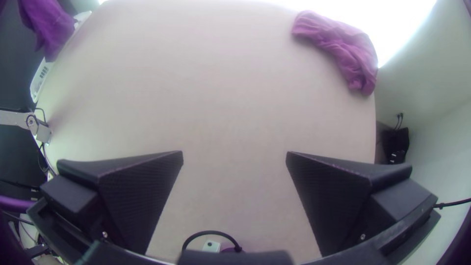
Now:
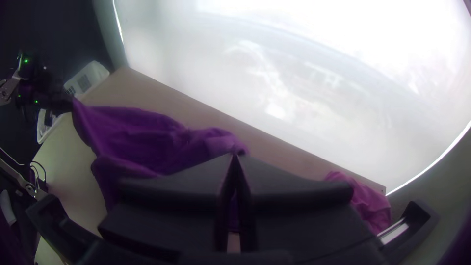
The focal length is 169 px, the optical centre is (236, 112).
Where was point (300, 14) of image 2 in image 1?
out of view
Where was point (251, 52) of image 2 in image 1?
out of view
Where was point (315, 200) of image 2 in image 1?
on the gripper
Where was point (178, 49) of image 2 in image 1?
out of view
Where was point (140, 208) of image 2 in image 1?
on the gripper
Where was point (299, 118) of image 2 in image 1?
out of view
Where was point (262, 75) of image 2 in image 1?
out of view
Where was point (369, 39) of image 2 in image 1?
out of view
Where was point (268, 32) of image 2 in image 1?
out of view
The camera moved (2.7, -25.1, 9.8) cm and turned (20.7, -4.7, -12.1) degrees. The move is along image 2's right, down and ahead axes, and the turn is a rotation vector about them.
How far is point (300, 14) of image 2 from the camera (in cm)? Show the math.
Match in image 1: out of view, so can't triangulate
Depth by eye ≈ 41.7 cm
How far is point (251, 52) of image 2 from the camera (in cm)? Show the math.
Match in image 1: out of view, so can't triangulate
Depth by eye ≈ 58.9 cm
